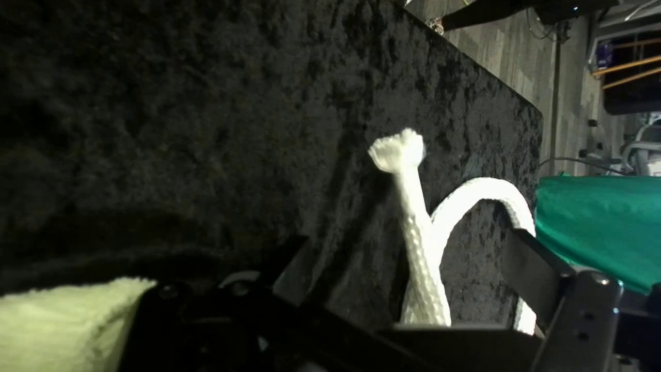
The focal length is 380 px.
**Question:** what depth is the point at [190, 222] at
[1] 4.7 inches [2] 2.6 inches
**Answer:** [1] 4.7 inches

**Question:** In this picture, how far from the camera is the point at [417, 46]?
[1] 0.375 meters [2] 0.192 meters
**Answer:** [2] 0.192 meters

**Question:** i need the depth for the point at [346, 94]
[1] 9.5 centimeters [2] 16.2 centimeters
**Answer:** [2] 16.2 centimeters

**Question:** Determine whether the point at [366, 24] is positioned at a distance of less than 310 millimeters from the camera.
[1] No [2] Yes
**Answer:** [2] Yes

